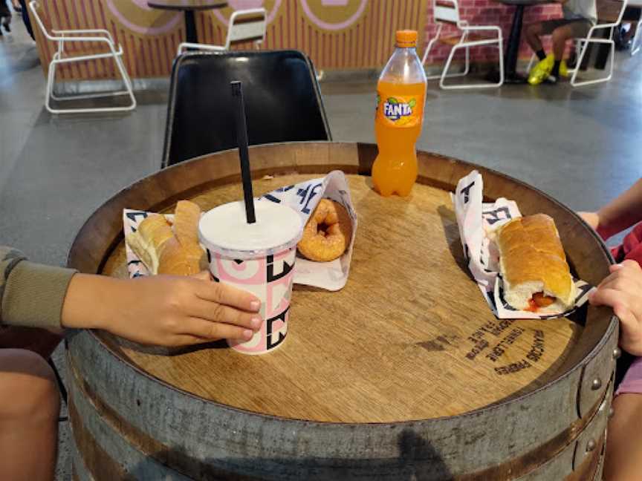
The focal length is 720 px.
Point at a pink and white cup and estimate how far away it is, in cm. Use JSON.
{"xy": [255, 263], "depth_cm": 63.9}
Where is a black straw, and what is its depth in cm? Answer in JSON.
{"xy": [243, 151], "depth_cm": 68.3}
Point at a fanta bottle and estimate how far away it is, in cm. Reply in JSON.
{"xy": [399, 118], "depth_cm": 94.7}
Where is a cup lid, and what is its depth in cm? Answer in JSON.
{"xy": [252, 235], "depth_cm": 64.6}
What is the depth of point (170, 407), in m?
0.594
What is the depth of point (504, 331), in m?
0.738
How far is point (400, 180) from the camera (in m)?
1.018
